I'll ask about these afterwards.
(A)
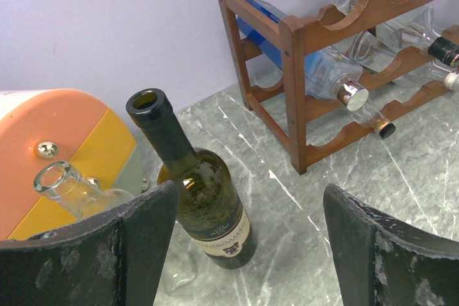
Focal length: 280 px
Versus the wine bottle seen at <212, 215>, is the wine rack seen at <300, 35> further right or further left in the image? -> Right
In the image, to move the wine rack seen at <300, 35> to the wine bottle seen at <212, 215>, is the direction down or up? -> Down
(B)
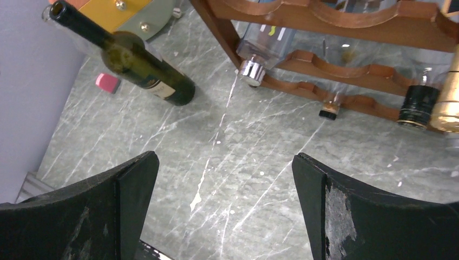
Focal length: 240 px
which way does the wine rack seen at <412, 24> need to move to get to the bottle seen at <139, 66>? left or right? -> Left
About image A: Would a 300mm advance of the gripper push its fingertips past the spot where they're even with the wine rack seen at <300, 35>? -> Yes
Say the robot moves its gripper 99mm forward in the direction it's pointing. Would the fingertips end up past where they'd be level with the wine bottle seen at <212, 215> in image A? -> Yes
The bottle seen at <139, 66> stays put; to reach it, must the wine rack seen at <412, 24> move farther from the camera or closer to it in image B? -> Farther
